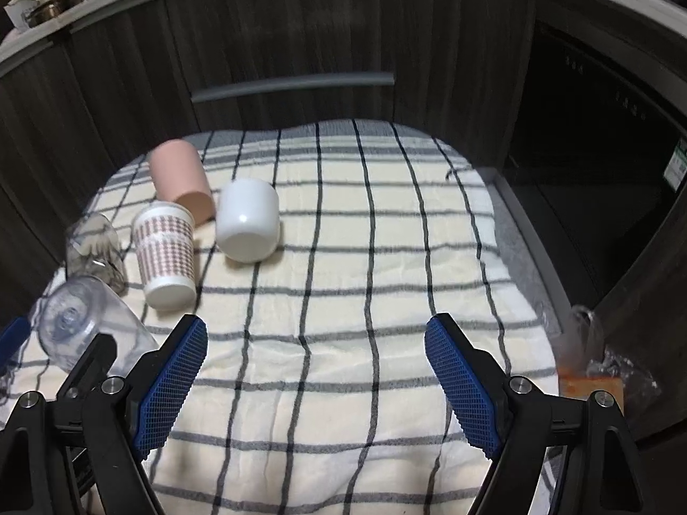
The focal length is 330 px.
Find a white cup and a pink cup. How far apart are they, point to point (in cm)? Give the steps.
White cup: at (247, 210), depth ≈ 31.2 cm
Pink cup: at (179, 179), depth ≈ 36.1 cm
Offset across the image ≈ 10.4 cm
Depth offset = 36.1 − 31.2 = 4.9 cm
Straight-line distance = √(offset across the image² + depth offset²) = √(10.4² + 4.9²) = 11.5 cm
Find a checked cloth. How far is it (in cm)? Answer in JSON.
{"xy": [315, 435], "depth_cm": 21.5}
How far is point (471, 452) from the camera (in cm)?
18.7
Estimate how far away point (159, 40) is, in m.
0.721
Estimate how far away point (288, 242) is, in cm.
35.9
